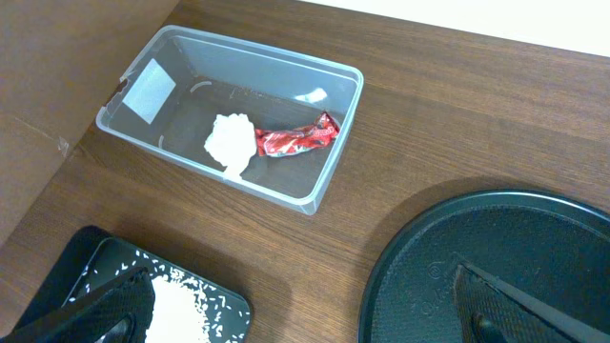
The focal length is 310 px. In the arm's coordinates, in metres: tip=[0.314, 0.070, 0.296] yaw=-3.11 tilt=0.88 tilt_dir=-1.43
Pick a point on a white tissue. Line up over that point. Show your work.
White tissue: at (230, 146)
Spot straight below the gripper: (338, 302)
Offset right in the picture ≈ -0.147 m
Offset up in the picture ≈ 0.206 m
Picture right, in the arm's axes = (cos(yaw), sin(yaw)) = (cos(-3.11), sin(-3.11)) = (-1.000, -0.032)
Picture up, in the arm's axes = (-sin(yaw), cos(yaw)) = (0.032, -1.000)
Move = offset right · picture right + offset up · picture up = -0.147 · (-1.000, -0.032) + 0.206 · (0.032, -1.000) = (0.154, -0.201) m
Goal = tip + move = (0.314, 0.070) + (0.154, -0.201) = (0.468, -0.131) m
Distance to move = √(0.154² + (-0.201)²) = 0.253 m
Lined up before moving (within 0.02 m)? 0.253 ≥ 0.02, so no
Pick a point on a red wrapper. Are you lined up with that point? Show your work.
Red wrapper: at (291, 142)
Spot straight below the gripper: (338, 302)
Offset right in the picture ≈ -0.057 m
Offset up in the picture ≈ 0.205 m
Picture right, in the arm's axes = (cos(yaw), sin(yaw)) = (cos(-3.11), sin(-3.11)) = (-1.000, -0.032)
Picture up, in the arm's axes = (-sin(yaw), cos(yaw)) = (0.032, -1.000)
Move = offset right · picture right + offset up · picture up = -0.057 · (-1.000, -0.032) + 0.205 · (0.032, -1.000) = (0.064, -0.203) m
Goal = tip + move = (0.314, 0.070) + (0.064, -0.203) = (0.378, -0.133) m
Distance to move = √(0.064² + (-0.203)²) = 0.213 m
Lined up (within 0.02 m)? 0.213 ≥ 0.02, so no
